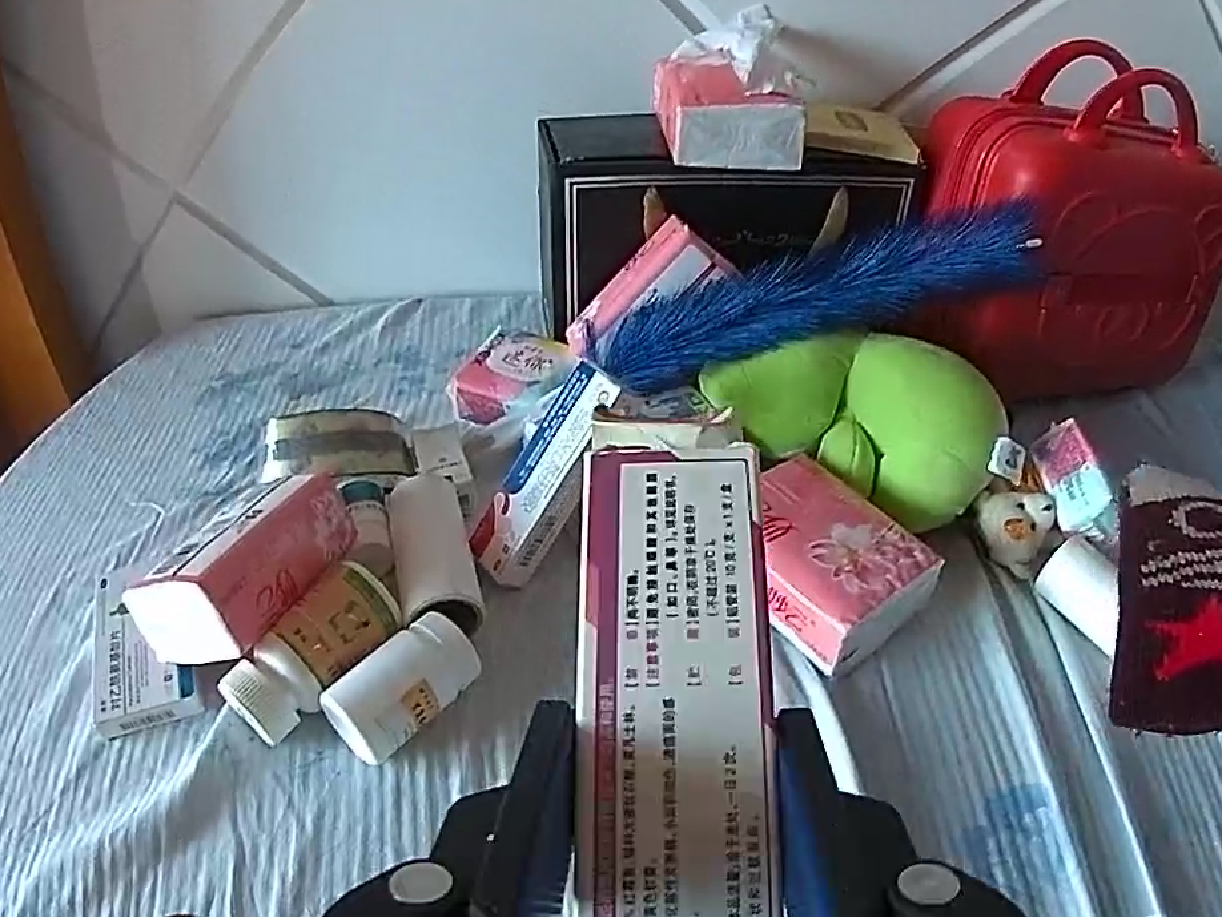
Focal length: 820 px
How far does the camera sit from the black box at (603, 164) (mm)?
Looks like 510mm.

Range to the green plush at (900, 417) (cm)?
About 49.4cm from the camera.

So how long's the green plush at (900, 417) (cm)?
That's around 16.1cm.

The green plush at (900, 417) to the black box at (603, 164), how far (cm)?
About 25.6cm.

